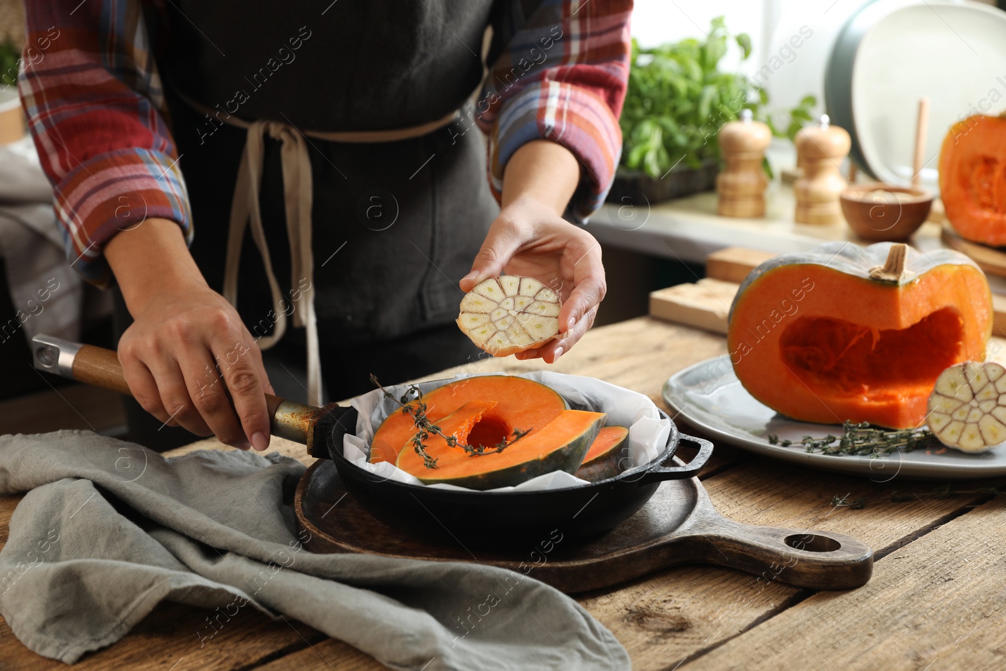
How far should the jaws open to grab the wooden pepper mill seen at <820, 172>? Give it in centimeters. 4.7 centimeters.
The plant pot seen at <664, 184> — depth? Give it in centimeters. 192.2 centimeters.
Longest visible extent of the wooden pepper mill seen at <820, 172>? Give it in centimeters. 13.3 centimeters.
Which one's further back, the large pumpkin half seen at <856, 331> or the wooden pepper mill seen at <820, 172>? The wooden pepper mill.
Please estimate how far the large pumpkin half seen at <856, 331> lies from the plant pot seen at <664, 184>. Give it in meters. 0.850 meters.
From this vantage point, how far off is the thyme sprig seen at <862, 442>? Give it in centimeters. 99.2 centimeters.
